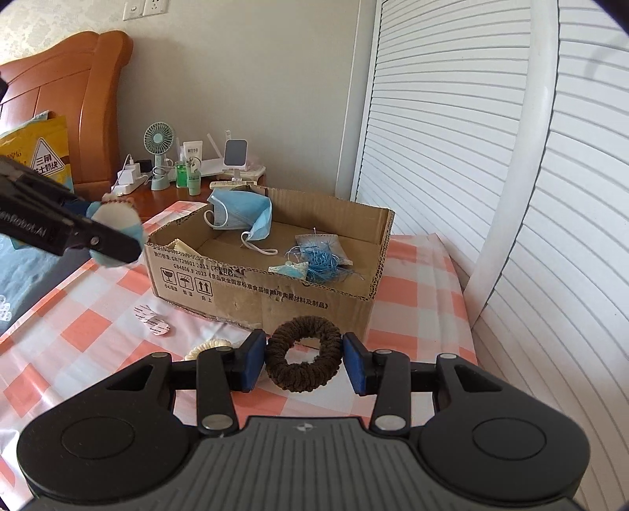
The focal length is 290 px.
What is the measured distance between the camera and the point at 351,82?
2.890 ft

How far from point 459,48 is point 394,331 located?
53.6cm

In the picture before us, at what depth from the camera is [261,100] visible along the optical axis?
0.904 m

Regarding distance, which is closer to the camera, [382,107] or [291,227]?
[291,227]

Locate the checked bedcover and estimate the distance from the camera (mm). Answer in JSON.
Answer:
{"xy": [401, 291], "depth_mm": 381}

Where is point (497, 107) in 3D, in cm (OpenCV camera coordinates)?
(30.4, -25.4, 33.2)

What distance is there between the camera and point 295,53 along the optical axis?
81.8cm

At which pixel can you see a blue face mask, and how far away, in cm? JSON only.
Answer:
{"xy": [244, 214], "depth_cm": 44.0}

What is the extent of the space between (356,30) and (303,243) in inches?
35.59

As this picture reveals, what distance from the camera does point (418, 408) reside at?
231 millimetres

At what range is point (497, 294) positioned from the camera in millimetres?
338

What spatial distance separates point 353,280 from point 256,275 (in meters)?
0.149

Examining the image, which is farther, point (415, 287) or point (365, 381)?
point (415, 287)

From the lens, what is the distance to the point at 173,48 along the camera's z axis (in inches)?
28.85

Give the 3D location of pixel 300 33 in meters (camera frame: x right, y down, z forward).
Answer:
(-0.011, -0.822, 0.773)

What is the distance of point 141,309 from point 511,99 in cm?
59.0

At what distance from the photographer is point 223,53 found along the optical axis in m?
0.783

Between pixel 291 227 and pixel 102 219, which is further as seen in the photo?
pixel 291 227

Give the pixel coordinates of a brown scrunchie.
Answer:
(303, 360)

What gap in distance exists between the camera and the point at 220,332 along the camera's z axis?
302mm
